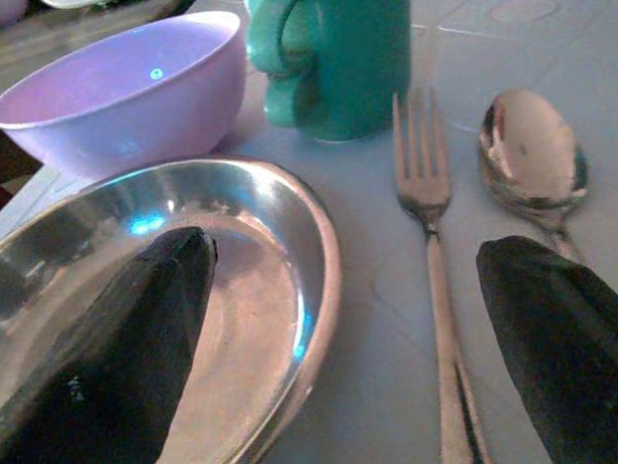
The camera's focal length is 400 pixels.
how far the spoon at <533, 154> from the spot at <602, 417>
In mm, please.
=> 127 millimeters
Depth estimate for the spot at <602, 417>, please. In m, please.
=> 0.06 meters
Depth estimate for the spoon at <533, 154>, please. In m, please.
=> 0.16 meters
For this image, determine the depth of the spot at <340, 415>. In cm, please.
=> 12 centimeters
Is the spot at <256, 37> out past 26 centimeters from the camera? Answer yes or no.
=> no
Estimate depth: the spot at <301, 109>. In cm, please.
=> 20 centimeters
